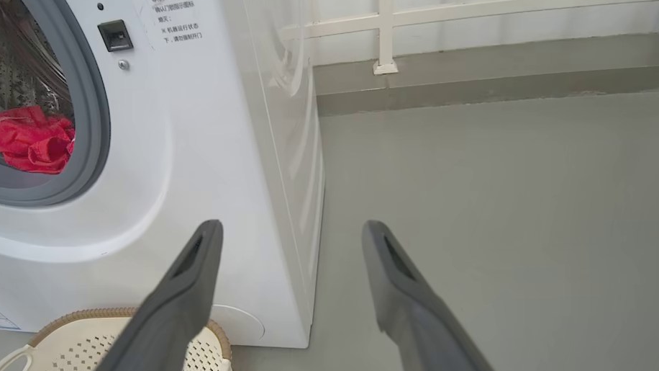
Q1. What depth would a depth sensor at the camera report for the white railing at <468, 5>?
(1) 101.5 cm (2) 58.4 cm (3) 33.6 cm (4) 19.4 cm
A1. (1) 101.5 cm

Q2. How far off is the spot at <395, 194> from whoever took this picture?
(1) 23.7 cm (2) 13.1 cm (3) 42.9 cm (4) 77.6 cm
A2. (4) 77.6 cm

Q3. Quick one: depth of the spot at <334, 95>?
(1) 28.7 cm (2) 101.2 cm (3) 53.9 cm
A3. (2) 101.2 cm

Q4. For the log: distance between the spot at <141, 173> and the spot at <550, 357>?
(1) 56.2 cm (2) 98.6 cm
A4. (1) 56.2 cm

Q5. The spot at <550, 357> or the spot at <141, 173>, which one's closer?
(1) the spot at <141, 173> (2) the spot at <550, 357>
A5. (1) the spot at <141, 173>

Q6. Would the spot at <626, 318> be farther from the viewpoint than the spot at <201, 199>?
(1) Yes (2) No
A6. (1) Yes

